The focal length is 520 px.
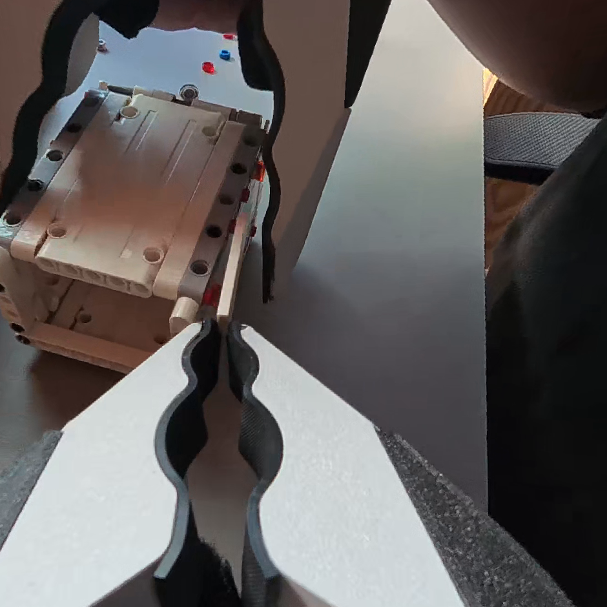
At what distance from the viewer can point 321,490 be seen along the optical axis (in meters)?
0.081

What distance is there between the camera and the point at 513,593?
6.8 cm

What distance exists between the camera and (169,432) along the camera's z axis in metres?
0.092

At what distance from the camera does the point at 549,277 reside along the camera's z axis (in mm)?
287

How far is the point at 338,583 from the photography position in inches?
2.58

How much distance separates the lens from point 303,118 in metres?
0.168

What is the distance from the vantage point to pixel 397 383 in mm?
225

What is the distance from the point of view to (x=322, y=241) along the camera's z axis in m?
0.279
